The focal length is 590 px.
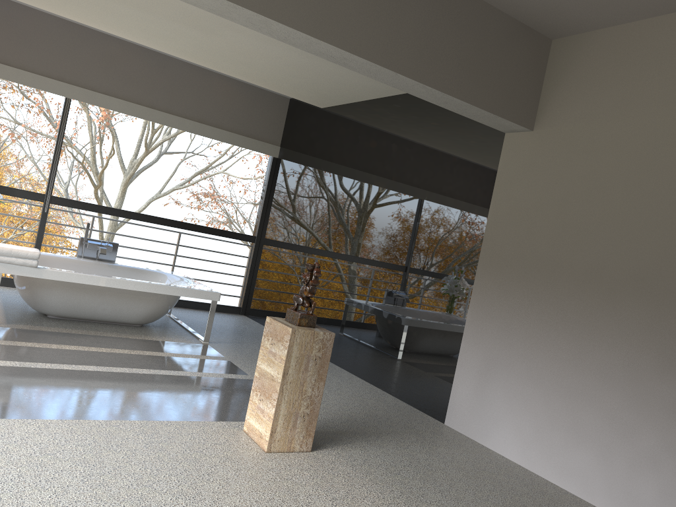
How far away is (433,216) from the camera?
508cm

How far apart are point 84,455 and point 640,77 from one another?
3.81 meters

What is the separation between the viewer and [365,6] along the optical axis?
11.3 ft

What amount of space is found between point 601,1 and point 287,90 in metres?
3.70

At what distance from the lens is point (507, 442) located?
404cm

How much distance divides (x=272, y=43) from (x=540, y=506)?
13.3 feet

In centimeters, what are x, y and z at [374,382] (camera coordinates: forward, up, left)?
(536, -124, -34)

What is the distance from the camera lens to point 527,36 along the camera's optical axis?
4.18 m

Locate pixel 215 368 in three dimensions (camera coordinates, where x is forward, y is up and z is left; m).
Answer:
(4.81, -0.99, 1.01)

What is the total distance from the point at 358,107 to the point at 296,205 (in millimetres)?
1505

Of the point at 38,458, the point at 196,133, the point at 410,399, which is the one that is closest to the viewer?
the point at 38,458

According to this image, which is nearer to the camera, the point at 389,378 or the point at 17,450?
the point at 17,450

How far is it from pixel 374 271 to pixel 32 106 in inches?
642

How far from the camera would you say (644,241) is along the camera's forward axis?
11.4 feet

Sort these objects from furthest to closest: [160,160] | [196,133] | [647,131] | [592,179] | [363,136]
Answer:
1. [160,160]
2. [196,133]
3. [363,136]
4. [592,179]
5. [647,131]

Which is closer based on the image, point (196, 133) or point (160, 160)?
point (196, 133)

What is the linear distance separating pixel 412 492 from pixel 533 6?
3118 millimetres

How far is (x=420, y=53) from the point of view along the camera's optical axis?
3701 mm

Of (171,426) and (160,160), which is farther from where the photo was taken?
(160,160)

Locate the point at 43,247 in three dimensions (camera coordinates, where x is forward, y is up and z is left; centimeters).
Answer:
(3426, 2, 1721)

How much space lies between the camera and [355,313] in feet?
19.0

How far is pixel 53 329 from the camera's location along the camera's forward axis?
16.3 feet

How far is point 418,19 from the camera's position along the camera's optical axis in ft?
12.0
